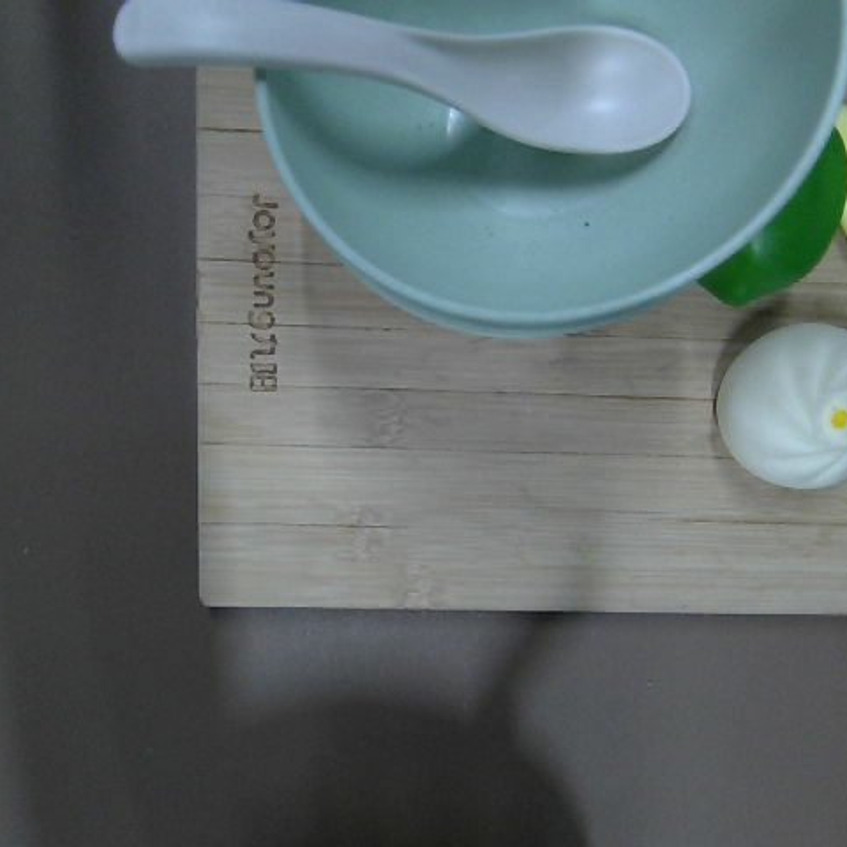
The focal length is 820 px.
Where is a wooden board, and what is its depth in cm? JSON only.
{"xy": [420, 466], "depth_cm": 30.8}
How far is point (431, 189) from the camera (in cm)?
23.6
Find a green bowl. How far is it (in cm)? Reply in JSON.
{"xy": [496, 237], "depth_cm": 23.6}
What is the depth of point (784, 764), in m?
0.345
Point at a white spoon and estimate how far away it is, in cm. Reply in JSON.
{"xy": [574, 89], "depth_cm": 22.5}
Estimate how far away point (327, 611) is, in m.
0.328
